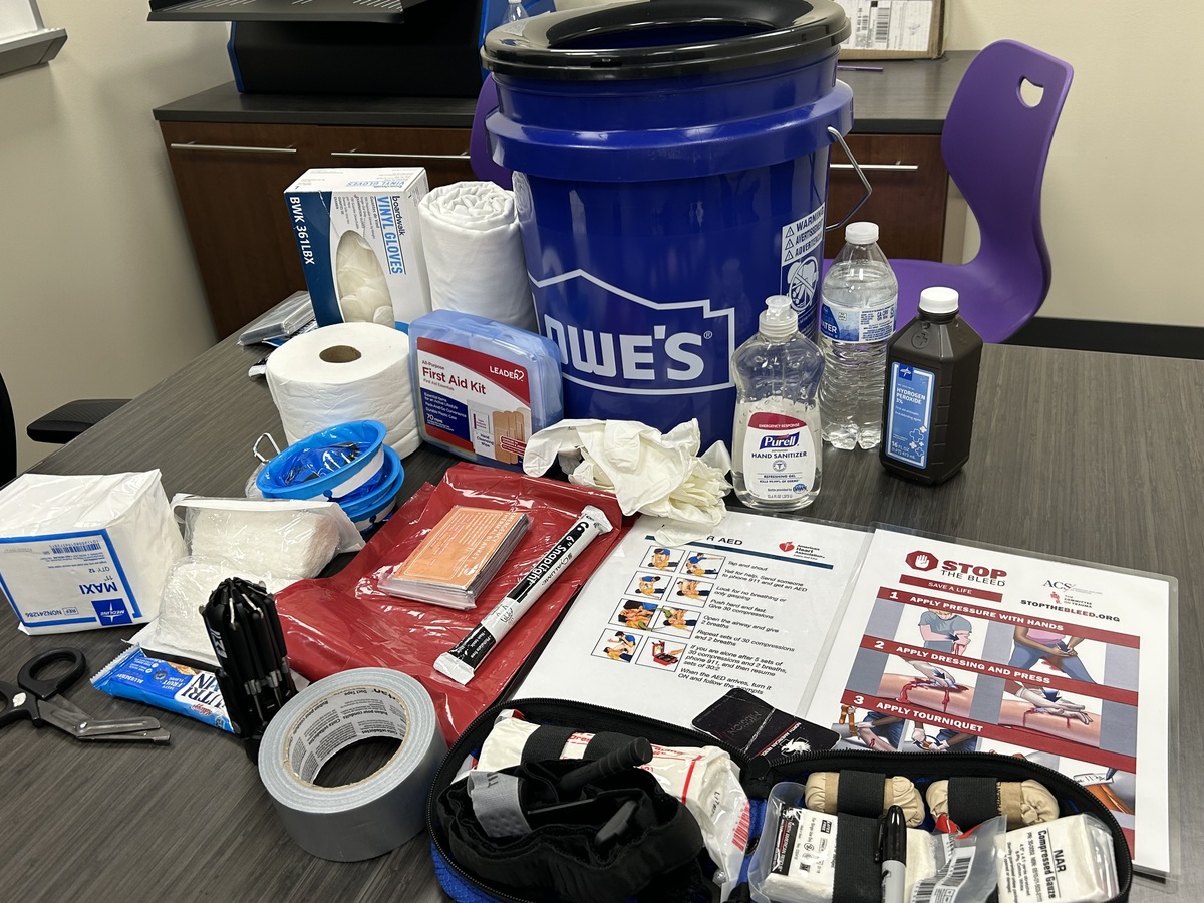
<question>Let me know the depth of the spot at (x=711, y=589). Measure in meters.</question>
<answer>1.21 m</answer>
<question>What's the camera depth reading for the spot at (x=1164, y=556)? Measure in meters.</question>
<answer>1.20 m</answer>
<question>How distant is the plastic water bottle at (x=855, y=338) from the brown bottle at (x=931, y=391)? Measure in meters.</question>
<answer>0.10 m</answer>
